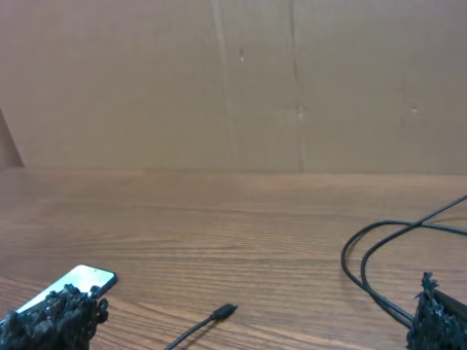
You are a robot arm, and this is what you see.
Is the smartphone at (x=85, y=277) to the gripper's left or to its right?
left
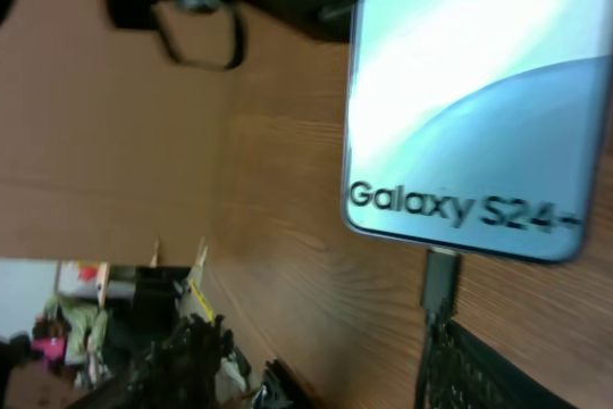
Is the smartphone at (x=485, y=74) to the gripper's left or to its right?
right
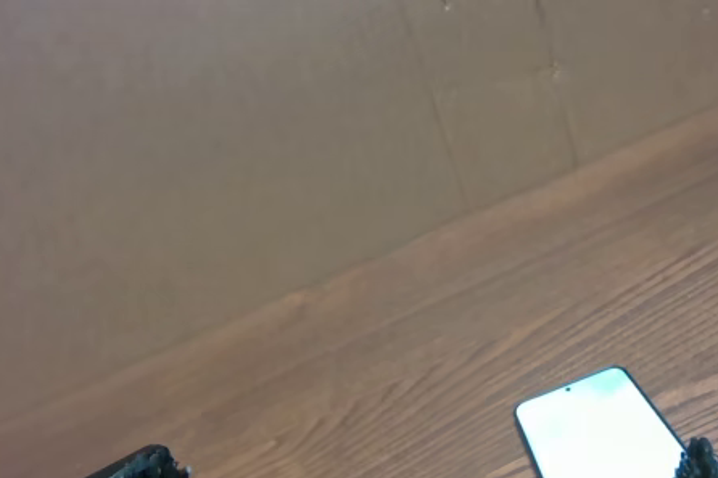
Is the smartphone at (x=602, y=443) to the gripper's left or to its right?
right
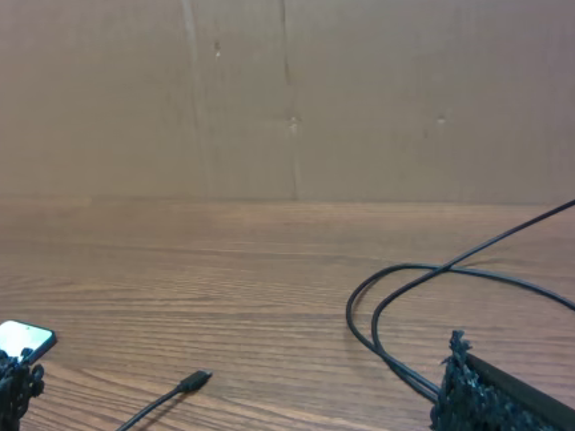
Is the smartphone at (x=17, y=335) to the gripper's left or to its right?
left
